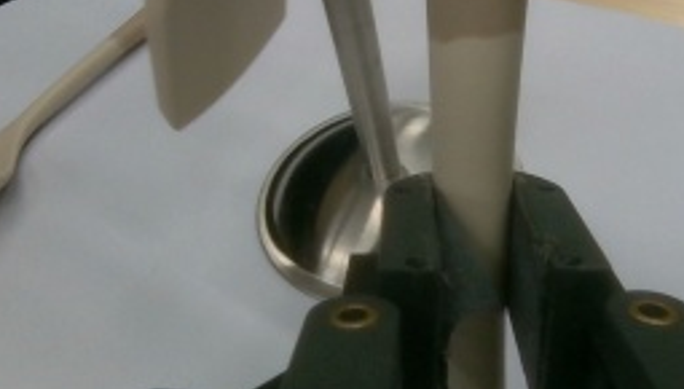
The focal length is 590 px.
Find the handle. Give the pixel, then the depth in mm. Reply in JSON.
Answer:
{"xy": [473, 130], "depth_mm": 89}

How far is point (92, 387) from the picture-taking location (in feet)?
0.925

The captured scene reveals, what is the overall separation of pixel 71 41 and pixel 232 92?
0.159m

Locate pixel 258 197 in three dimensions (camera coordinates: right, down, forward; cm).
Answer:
(-4.6, 0.1, 33.9)

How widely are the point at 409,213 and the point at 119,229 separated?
28.4 centimetres

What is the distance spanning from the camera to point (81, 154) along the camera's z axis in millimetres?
389

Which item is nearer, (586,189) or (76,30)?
(586,189)

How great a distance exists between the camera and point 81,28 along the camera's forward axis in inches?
19.13

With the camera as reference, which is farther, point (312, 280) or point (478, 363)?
point (312, 280)

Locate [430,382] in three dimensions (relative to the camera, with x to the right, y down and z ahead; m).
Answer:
(0.012, 0.025, 0.079)

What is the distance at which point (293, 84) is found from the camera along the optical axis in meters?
0.401

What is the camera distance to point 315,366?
0.063 meters

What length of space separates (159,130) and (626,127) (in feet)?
0.955

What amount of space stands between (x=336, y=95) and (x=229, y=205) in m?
0.104

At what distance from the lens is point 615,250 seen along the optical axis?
27.2cm

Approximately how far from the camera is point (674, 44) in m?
0.362

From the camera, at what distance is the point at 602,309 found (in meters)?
0.070

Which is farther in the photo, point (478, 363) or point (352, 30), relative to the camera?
point (352, 30)
